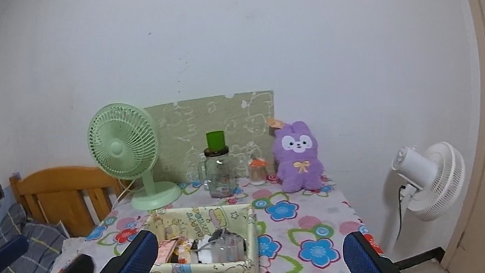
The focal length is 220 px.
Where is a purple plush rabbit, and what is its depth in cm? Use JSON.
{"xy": [299, 156], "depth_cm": 62.7}
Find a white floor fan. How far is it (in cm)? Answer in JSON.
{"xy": [430, 180], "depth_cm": 56.9}
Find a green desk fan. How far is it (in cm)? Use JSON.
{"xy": [128, 156], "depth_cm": 51.6}
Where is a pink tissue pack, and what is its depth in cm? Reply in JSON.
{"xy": [165, 249], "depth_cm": 35.1}
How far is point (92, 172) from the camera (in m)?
0.731
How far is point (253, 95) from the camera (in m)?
0.686
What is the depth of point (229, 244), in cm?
34.2
